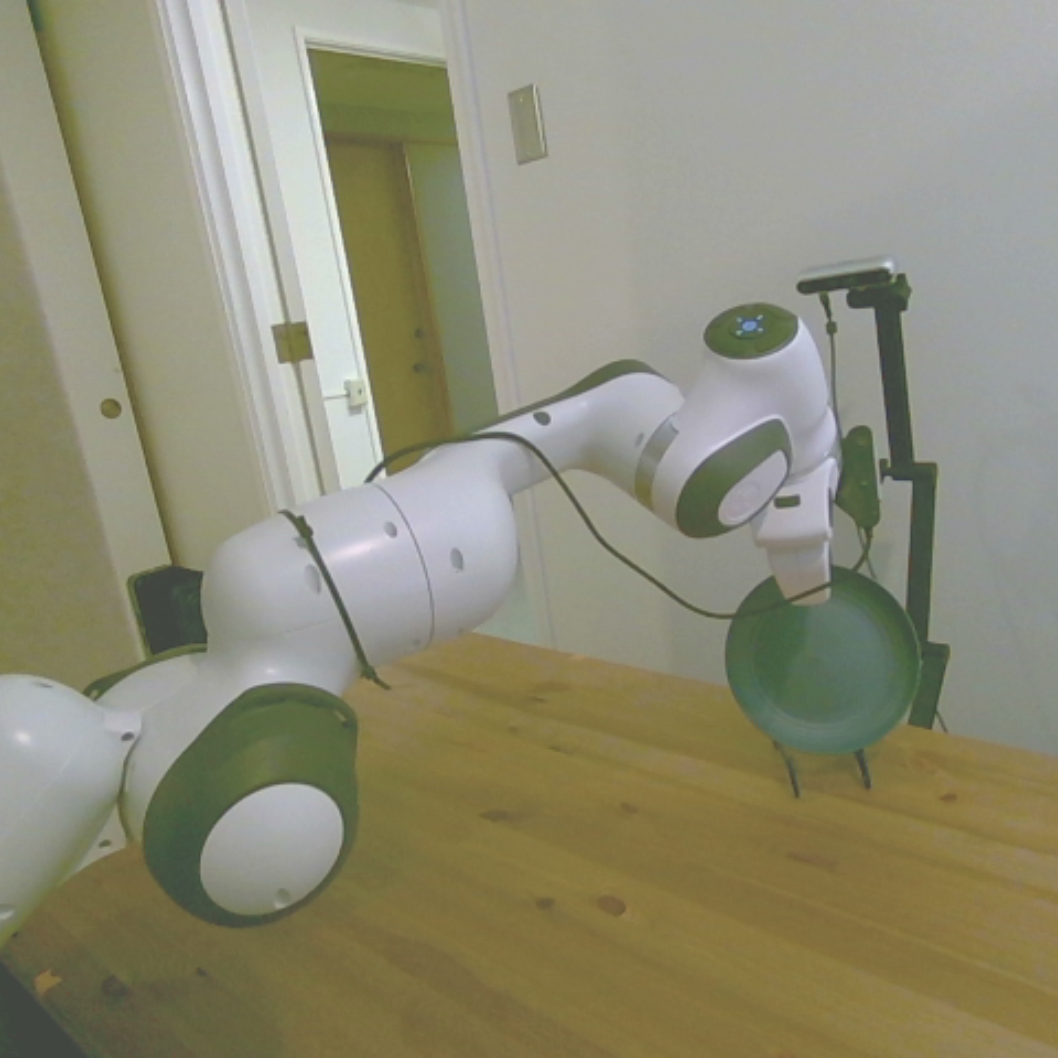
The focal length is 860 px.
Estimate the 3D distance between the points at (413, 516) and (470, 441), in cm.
12.3
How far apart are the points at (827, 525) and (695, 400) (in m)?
0.159
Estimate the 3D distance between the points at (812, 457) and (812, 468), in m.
0.012
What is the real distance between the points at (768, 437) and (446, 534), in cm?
26.1
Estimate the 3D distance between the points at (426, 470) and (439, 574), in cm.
7.7
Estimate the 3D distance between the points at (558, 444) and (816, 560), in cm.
23.6
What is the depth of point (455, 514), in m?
0.501
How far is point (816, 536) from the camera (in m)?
0.692
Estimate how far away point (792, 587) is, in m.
0.739
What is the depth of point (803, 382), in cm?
62.9
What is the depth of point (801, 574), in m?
0.724
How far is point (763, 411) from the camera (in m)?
0.625
